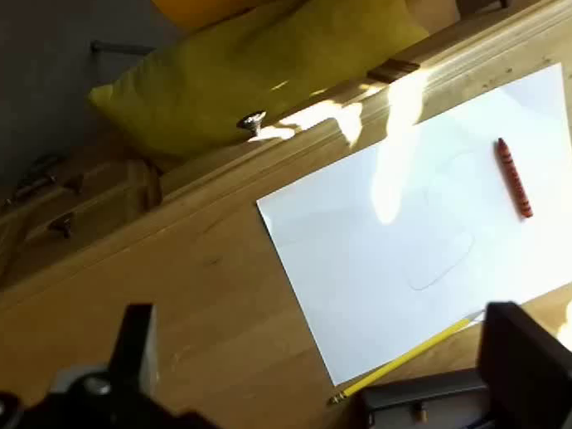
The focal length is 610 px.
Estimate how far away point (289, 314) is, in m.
0.574
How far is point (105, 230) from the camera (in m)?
0.556
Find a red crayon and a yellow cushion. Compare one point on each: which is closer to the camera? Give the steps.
Red crayon: pixel (514, 179), depth ≈ 55.2 cm
Yellow cushion: pixel (253, 64), depth ≈ 74.1 cm
Comparison: 55.2 < 74.1
Closer to the camera: red crayon
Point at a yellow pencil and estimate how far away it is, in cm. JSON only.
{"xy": [402, 358], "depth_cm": 60.7}
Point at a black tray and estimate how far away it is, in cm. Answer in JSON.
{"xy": [419, 388], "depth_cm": 59.6}
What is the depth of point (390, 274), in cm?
57.2
